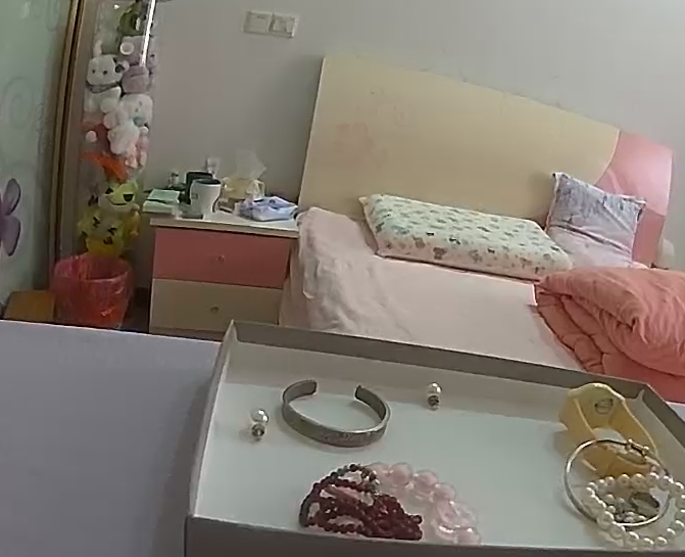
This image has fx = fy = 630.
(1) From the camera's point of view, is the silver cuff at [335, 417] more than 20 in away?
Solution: no
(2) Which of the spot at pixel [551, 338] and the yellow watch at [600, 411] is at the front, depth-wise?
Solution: the yellow watch at [600, 411]
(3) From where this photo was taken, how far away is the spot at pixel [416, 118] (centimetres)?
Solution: 221.6 cm
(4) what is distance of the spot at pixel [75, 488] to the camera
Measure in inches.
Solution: 10.9 in
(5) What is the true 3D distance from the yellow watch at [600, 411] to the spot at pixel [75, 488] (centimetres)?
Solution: 34.6 cm
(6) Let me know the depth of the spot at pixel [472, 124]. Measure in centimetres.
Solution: 224.8 cm
